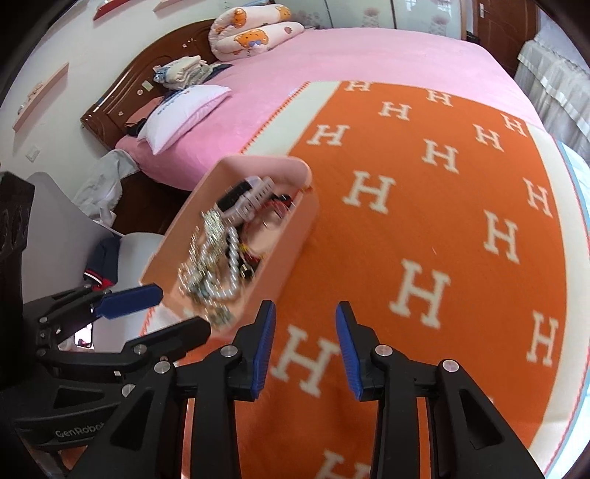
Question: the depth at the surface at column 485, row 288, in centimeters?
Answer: 14.8 centimeters

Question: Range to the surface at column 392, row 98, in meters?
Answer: 0.285 meters

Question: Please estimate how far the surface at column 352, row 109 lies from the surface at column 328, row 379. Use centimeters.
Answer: 34.9 centimeters

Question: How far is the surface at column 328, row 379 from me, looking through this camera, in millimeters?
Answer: 155 millimeters

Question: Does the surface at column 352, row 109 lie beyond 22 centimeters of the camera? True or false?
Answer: True

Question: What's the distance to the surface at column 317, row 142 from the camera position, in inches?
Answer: 10.6 inches

